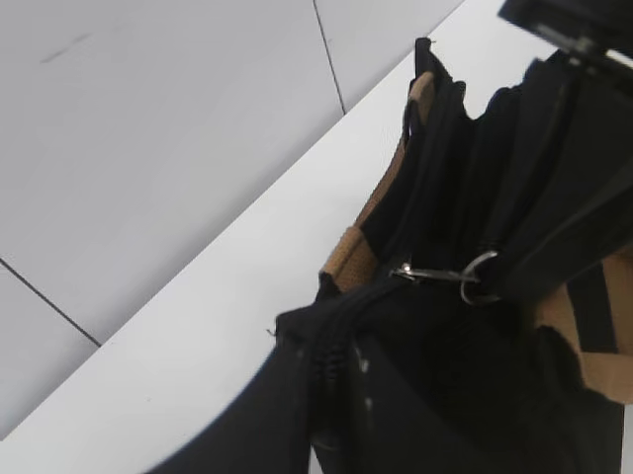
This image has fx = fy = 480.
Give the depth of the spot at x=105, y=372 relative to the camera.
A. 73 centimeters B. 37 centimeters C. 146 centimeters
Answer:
B
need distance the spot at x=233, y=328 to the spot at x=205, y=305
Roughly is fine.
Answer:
4 centimeters
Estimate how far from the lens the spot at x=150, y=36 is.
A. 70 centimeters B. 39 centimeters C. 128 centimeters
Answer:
B
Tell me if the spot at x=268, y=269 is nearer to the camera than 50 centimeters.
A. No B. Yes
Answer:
B
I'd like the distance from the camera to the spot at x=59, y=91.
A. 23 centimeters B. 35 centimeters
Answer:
B
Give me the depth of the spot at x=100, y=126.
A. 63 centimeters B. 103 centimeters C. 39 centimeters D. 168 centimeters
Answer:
C
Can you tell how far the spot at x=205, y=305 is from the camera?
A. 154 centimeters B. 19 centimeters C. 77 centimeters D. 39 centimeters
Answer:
D
